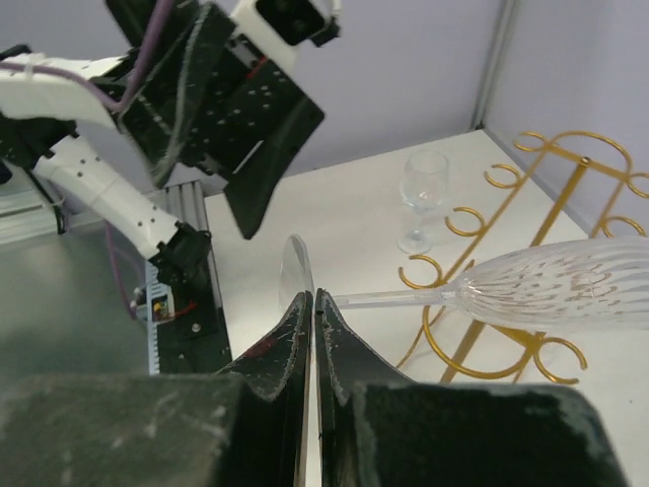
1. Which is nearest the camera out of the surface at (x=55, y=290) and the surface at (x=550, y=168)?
surface at (x=55, y=290)
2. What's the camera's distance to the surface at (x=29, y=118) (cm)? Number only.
45.6
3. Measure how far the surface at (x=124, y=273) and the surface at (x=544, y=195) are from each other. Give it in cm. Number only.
87.4
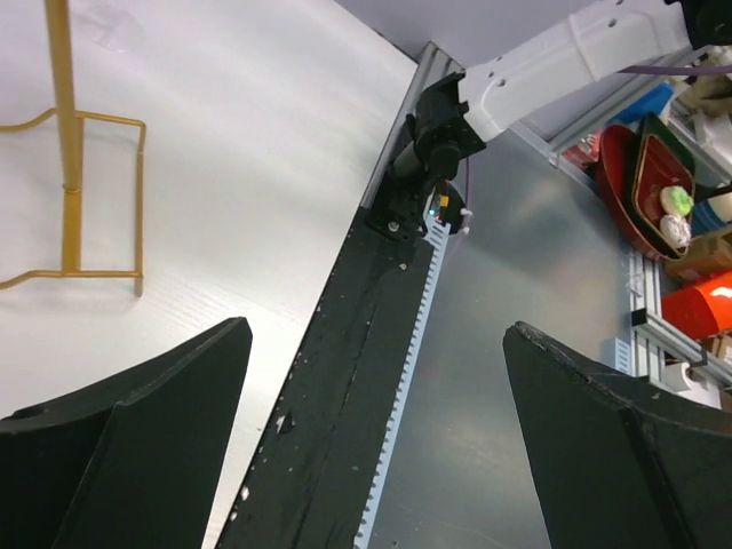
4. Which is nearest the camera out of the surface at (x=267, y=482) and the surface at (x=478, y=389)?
surface at (x=267, y=482)
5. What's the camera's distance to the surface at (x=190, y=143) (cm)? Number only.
46.6
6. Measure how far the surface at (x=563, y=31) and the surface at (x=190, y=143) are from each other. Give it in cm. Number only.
37.7
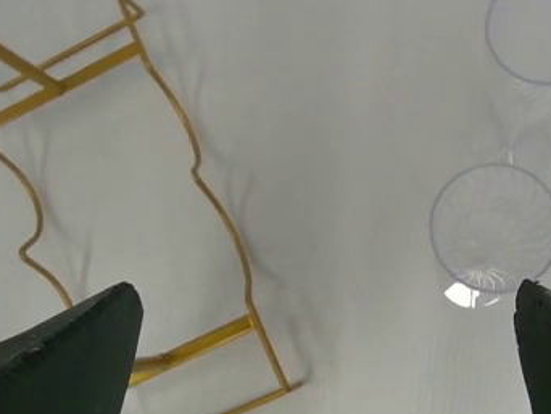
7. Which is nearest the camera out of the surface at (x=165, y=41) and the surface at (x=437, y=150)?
surface at (x=437, y=150)
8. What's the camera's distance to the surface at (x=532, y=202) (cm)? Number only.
44.5
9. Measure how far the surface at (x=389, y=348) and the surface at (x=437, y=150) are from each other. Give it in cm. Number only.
15.2
